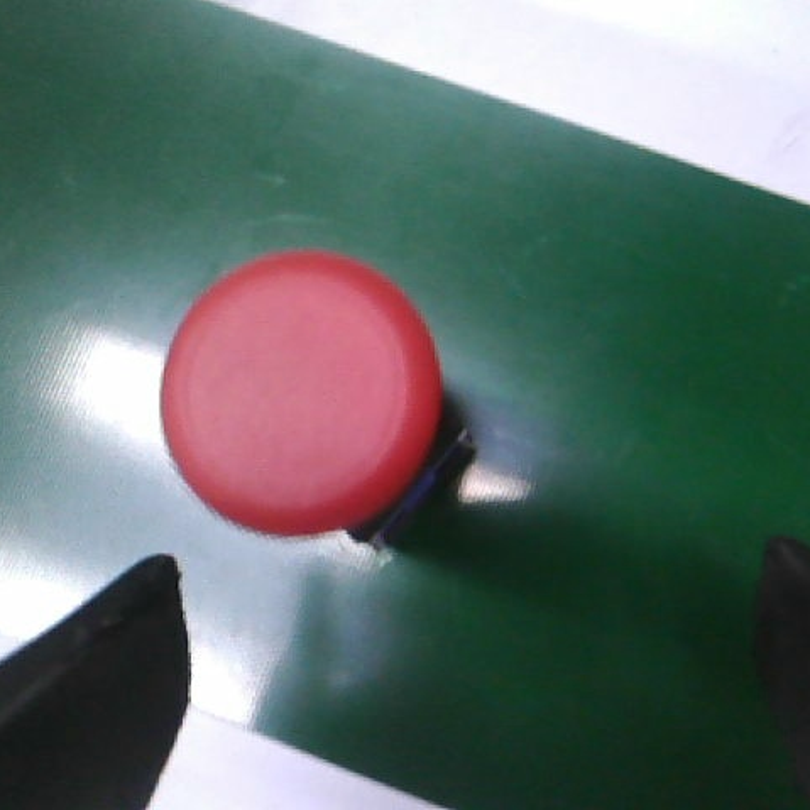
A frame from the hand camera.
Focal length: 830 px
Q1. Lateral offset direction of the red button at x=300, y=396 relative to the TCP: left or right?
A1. left

